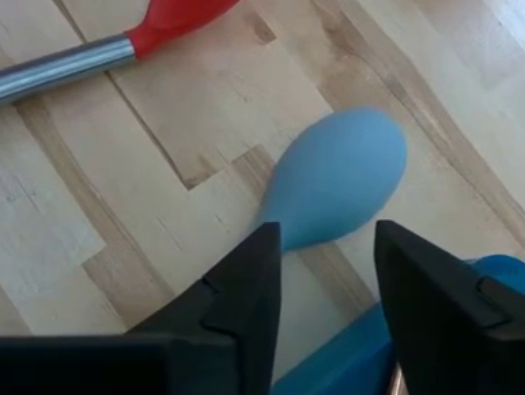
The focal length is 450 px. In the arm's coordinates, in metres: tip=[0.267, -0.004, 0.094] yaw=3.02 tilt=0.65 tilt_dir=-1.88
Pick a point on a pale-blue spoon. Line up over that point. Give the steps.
Pale-blue spoon: pixel (331, 185)
Going straight down, the gripper lands at: (283, 269)
Offset right in the image ≈ 0.021 m
Offset up in the image ≈ 0.040 m
Image right, in the arm's axes = (cos(yaw), sin(yaw)) = (cos(3.02), sin(3.02)) = (-0.993, 0.121)
Image up, in the arm's axes = (-sin(yaw), cos(yaw)) = (-0.121, -0.993)
Move = offset right * image right + offset up * image up = 0.021 * (-0.993, 0.121) + 0.040 * (-0.121, -0.993) = (-0.026, -0.037) m
Goal = tip + move = (0.267, -0.004) + (-0.026, -0.037) = (0.241, -0.041) m
Length of the move = sqrt((-0.026)^2 + (-0.037)^2) = 0.045 m
Already lined up (within 0.02 m)? 0.045 >= 0.02, so no
